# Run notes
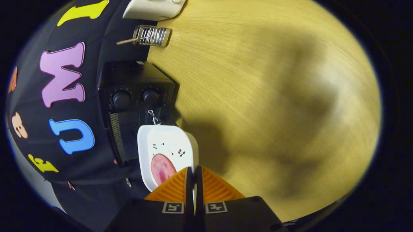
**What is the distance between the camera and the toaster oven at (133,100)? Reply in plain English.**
About 24.5 centimetres from the camera.

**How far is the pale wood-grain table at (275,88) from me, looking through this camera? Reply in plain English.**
15.7 centimetres.

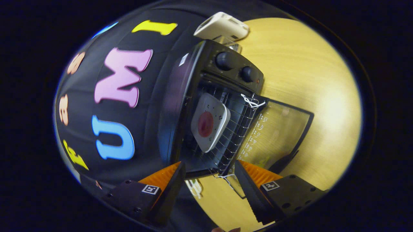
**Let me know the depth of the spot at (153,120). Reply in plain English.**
53.9 centimetres or so.

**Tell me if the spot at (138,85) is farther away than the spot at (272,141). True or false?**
true

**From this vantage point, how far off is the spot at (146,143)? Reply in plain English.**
Roughly 53.8 centimetres from the viewpoint.

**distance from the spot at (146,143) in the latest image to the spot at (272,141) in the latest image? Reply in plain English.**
Around 64.7 centimetres, point to point.

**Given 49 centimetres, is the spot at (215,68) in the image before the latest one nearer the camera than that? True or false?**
true

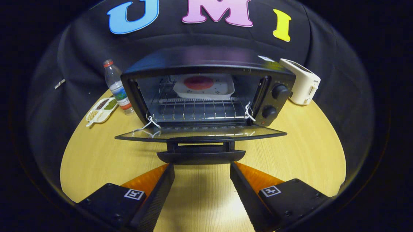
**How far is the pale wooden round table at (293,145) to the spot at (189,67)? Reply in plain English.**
It comes to 35.1 centimetres.

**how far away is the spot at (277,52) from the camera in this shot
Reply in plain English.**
It's about 55.1 centimetres away.

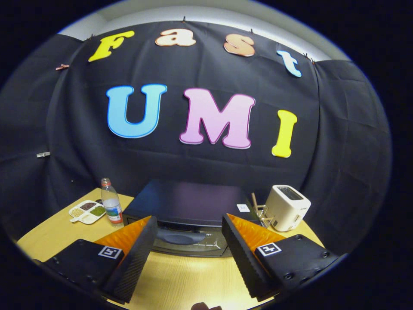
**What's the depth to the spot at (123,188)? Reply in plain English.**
About 69.7 centimetres from the camera.

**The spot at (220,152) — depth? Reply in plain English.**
Around 71.2 centimetres.

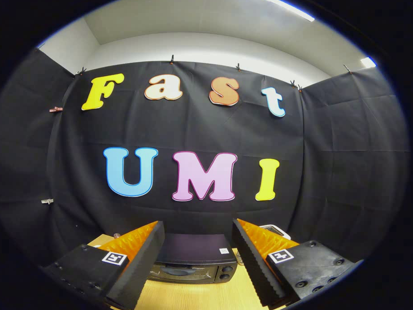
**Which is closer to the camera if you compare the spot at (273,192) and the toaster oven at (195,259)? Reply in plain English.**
The toaster oven at (195,259) is closer to the camera.

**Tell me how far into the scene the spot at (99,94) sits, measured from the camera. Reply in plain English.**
Roughly 67.7 centimetres from the viewpoint.

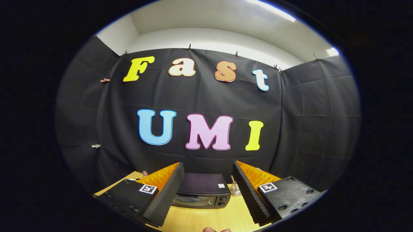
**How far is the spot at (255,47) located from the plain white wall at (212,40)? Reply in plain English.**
About 55.6 centimetres, straight-line.

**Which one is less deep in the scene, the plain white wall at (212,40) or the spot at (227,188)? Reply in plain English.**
Should be the spot at (227,188).

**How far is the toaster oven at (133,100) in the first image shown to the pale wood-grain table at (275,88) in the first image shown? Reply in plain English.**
About 27.3 centimetres, straight-line.

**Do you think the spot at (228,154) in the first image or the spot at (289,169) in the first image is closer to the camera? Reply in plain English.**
The spot at (289,169) in the first image is nearer.

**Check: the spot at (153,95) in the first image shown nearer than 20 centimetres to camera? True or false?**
false

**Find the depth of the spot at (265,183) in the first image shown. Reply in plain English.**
About 16.7 centimetres.

